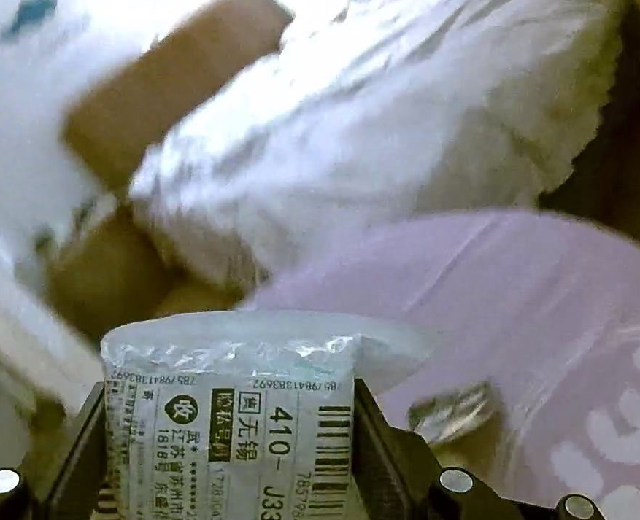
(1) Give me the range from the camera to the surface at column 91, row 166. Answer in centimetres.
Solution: Roughly 215.9 centimetres from the viewpoint.
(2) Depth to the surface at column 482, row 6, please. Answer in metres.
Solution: The surface at column 482, row 6 sits about 1.133 metres away.
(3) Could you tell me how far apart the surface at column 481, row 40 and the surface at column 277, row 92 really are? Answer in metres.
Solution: Close to 1.233 metres.
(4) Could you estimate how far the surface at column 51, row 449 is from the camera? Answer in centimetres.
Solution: Its depth is about 7.5 centimetres.
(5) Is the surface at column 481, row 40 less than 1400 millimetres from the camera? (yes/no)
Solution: Yes
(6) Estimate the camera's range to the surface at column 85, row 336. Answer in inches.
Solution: Around 75.1 inches.
